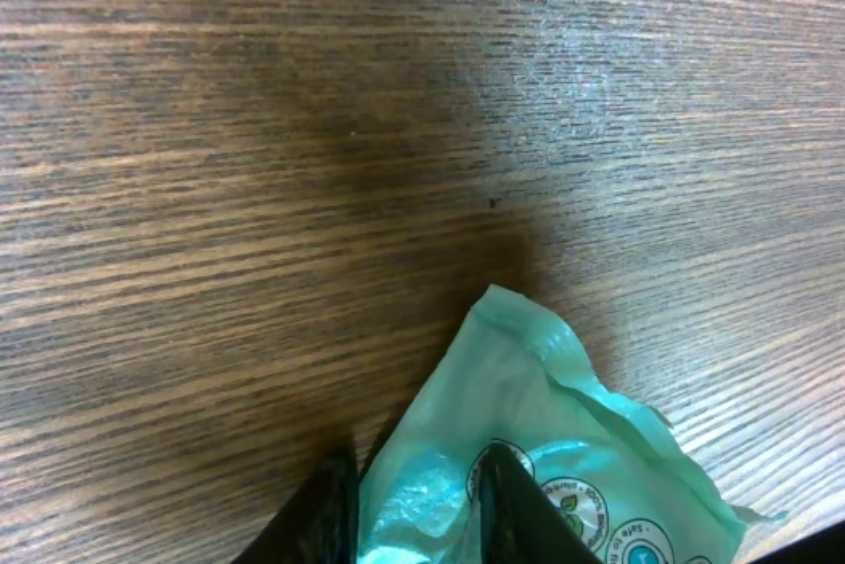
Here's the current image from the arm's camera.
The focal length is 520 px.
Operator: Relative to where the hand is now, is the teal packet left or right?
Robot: right
